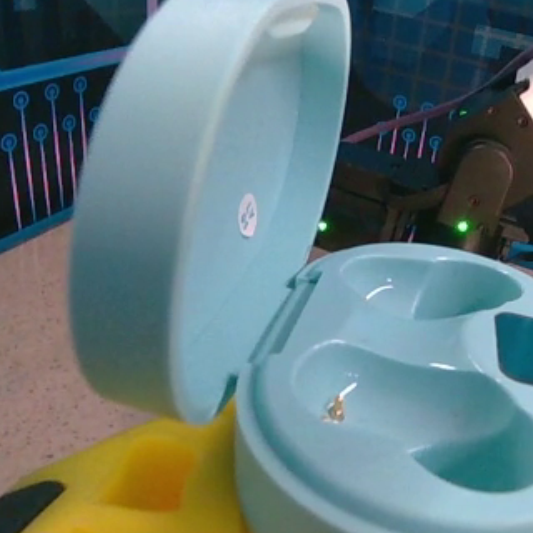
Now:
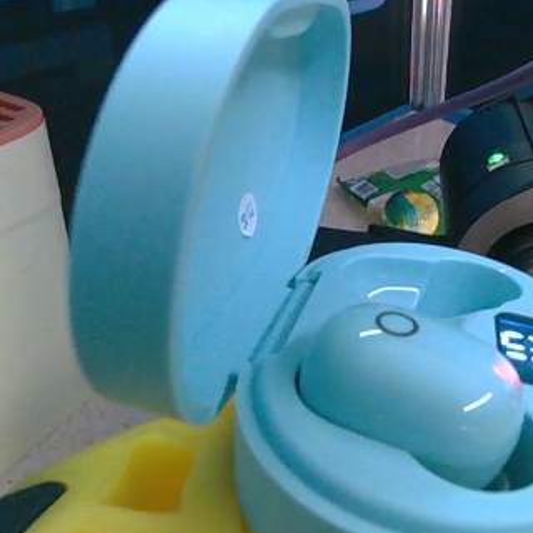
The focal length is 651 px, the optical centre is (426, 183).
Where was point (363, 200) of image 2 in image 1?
hidden
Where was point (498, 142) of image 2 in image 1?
moved
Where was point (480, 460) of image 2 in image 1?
moved
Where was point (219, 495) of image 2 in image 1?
on the gripper
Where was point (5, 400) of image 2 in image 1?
out of view
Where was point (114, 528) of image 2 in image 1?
on the gripper
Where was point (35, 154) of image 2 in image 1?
out of view
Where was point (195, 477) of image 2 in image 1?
on the gripper
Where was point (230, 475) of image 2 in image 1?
on the gripper
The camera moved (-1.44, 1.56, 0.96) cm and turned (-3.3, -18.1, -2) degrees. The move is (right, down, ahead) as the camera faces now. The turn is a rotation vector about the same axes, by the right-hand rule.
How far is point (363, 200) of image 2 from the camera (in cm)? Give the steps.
Match in image 1: hidden, so can't triangulate
Estimated depth ≈ 64.4 cm
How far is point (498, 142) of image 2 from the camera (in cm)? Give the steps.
Match in image 1: it moved, so can't triangulate
Estimated depth ≈ 19.8 cm
